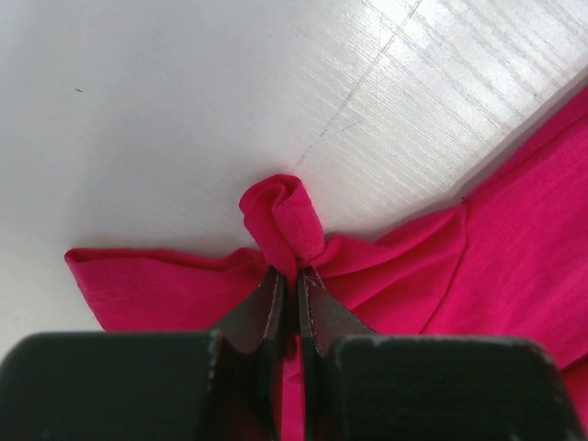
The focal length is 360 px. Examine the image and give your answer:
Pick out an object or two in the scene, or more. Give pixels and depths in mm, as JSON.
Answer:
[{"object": "crimson shirt", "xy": [514, 248], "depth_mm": 132}]

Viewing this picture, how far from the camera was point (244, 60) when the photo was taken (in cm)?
10.8

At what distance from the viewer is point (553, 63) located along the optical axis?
0.344 feet

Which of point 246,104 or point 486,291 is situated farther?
point 486,291

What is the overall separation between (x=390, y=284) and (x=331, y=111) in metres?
0.070

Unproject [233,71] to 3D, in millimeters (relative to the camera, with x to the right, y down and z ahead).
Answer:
(-19, -48, 110)

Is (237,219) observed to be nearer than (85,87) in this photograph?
No

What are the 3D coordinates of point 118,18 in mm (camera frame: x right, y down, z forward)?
(-52, -60, 103)

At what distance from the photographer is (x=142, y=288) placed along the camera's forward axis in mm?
151

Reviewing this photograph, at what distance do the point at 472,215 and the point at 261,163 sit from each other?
77mm

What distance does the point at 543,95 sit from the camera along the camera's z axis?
0.110 metres

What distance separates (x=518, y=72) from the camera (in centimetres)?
10.6

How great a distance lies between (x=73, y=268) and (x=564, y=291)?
7.78 inches

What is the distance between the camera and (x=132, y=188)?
134 mm

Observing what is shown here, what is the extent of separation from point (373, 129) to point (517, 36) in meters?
0.047

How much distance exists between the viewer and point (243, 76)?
111mm

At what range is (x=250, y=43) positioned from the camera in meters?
0.106
